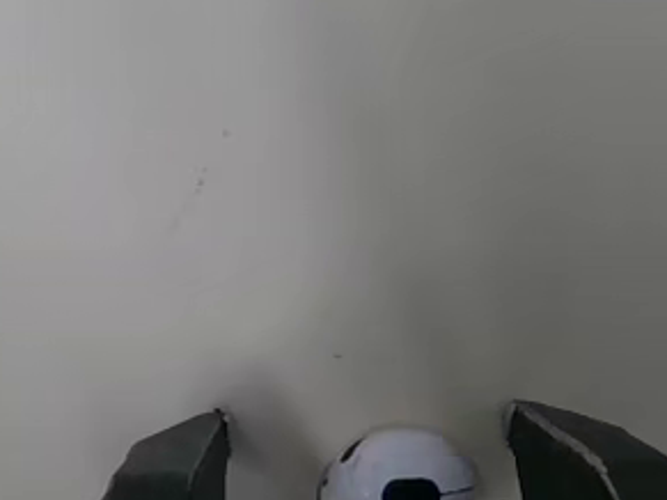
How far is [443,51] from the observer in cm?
9.1

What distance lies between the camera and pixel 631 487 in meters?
0.072

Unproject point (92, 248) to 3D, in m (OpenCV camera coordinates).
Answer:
(-0.026, 0.000, 0.094)

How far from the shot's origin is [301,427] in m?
0.100

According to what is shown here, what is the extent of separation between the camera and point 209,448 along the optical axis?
0.081m

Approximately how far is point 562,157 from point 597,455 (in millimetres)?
32

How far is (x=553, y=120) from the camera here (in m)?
0.093

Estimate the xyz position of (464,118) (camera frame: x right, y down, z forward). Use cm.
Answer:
(1.3, -1.3, 9.3)

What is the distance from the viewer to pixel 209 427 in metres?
0.085

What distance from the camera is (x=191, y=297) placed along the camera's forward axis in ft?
0.315

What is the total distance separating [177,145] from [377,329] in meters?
0.029

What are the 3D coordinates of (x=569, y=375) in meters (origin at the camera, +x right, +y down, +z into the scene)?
(0.026, 0.014, 0.099)

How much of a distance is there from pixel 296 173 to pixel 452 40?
2.0 cm

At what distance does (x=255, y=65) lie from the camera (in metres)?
0.091

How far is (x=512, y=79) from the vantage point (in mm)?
92

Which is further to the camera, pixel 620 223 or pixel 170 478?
pixel 620 223

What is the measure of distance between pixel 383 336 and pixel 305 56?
3.0 cm

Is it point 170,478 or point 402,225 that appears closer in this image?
point 170,478

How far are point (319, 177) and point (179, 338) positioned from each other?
0.023 meters

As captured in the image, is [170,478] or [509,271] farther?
[509,271]
